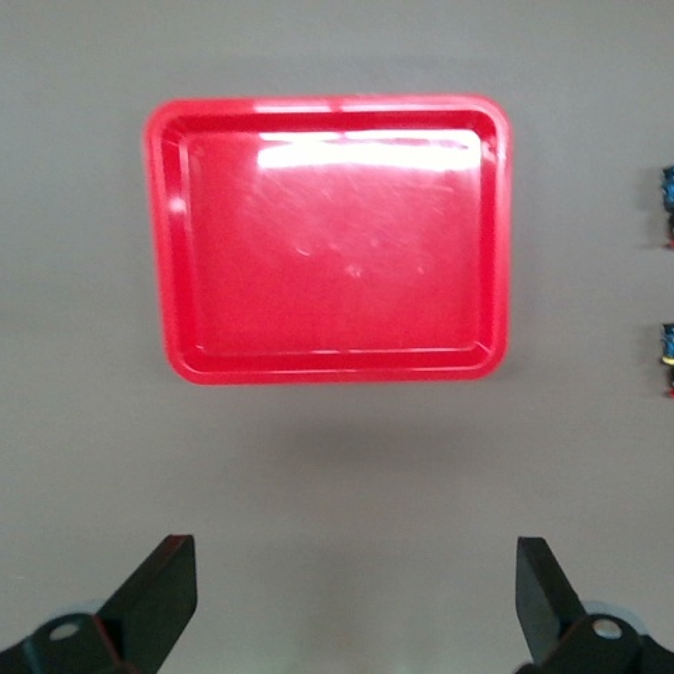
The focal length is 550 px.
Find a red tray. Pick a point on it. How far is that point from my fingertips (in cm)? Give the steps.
Where the fingertips would meet: pixel (357, 548), depth ≈ 16.4 cm
Red tray: pixel (333, 230), depth ≈ 54.0 cm
Ahead = object depth - fingertip depth = 54.0 - 16.4 = 37.6 cm
Right of the fingertips ≈ -4.8 cm
Down from the fingertips ≈ -17.3 cm
Total distance = sqrt(ahead^2 + right^2 + down^2) = sqrt(37.6^2 + (-4.8)^2 + (-17.3)^2) = 41.7 cm
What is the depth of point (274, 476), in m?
0.60
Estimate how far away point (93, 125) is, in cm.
52.0
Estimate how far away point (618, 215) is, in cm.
54.5
